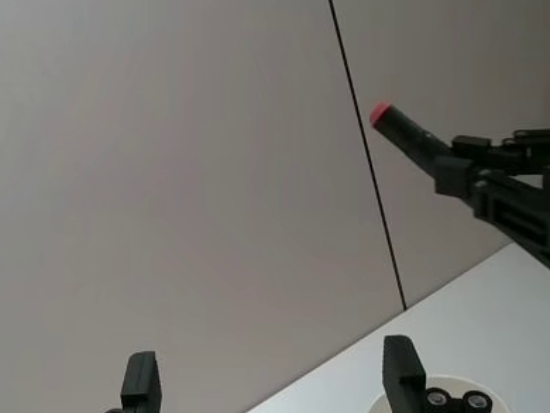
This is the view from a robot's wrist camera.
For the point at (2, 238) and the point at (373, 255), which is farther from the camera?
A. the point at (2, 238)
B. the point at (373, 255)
B
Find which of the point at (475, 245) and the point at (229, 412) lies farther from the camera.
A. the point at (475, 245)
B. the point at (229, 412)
A
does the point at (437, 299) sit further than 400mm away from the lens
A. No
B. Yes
B
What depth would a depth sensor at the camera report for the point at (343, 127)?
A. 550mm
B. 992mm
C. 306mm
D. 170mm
A
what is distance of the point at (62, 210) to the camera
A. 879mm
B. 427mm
B
